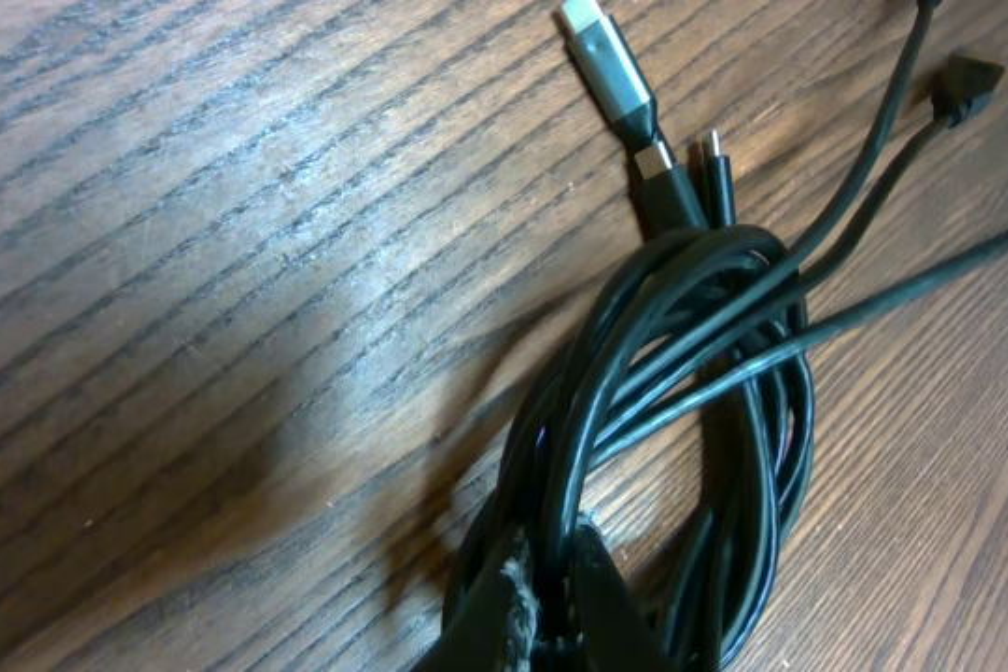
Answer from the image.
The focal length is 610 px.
Do you know how wide the smaller plug located at x=967, y=77 is? 1.9 cm
Checking: how far is the smaller plug located at x=967, y=77 from my camera right now? 20.0 cm
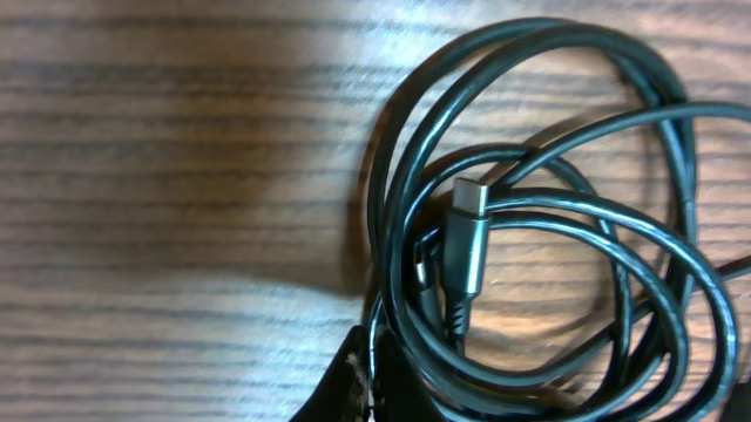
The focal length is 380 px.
Do you know how wide the small plug located at x=467, y=224 is? 1.0 cm
Checking: how far is the small plug located at x=467, y=224 from my camera right now? 9.3 cm
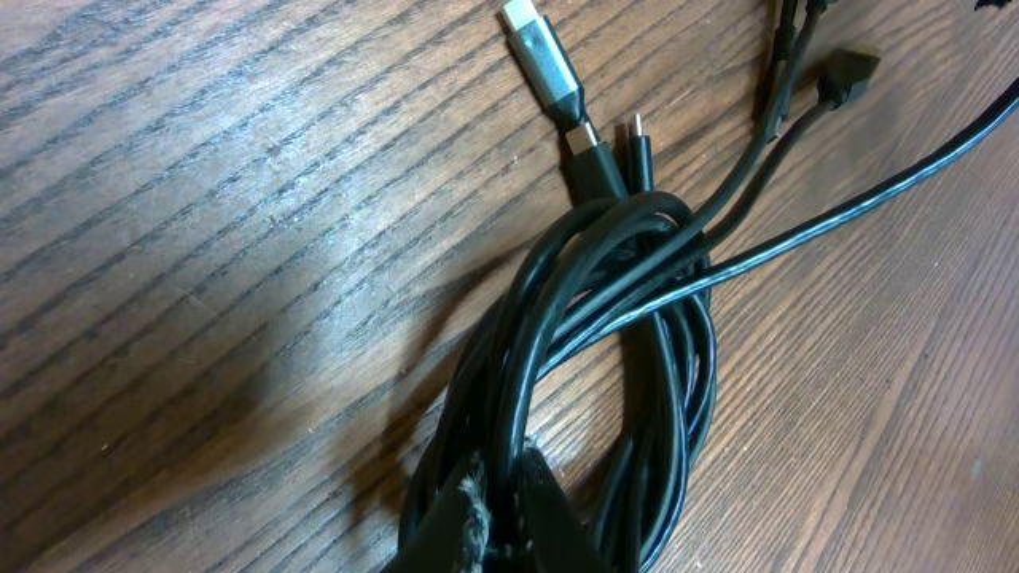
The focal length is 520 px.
Checking: how far is the smaller plug located at x=851, y=64 from my camera right now? 19.8 cm
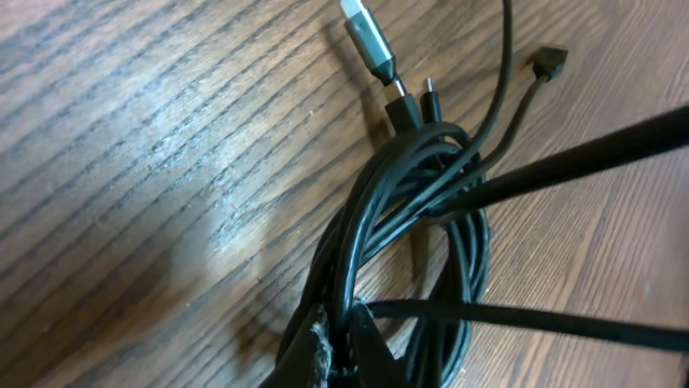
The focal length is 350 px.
Checking: how far is the smaller plug located at x=549, y=58 from my camera right now? 22.0 cm
